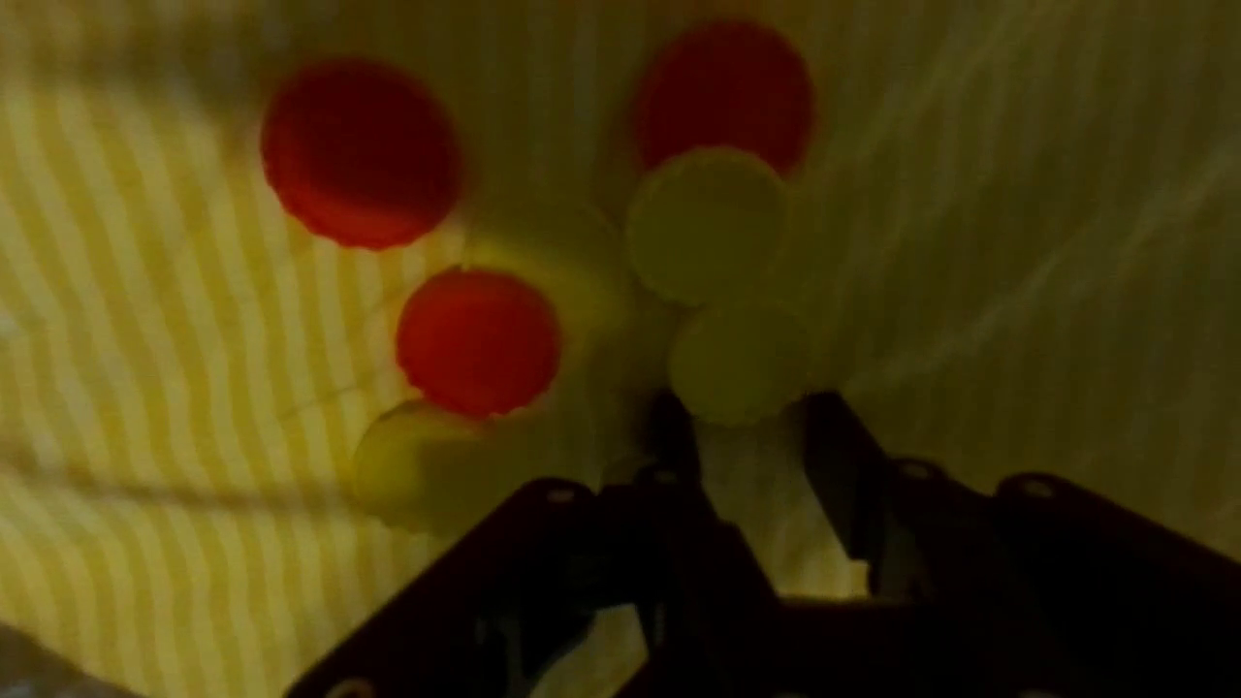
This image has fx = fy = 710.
Operator: If the yellow disc seen at (738, 360) drifted to the right in the image, would it gain clearance from the darker red disc seen at (360, 153)? Answer in JSON.
Robot: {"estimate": "yes"}
Operator: If detections are sorted by top-left-origin y in descending order, which comes first, the brightest orange disc seen at (479, 341) or the darker red disc seen at (360, 153)? Answer in JSON.
Robot: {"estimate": "the brightest orange disc"}
Operator: Suppose a toss meant for the yellow disc seen at (738, 360) hit the brightest orange disc seen at (479, 341) instead. Did it go wide to the left or right of the target, as seen by the camera? Answer in JSON.
Robot: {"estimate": "left"}
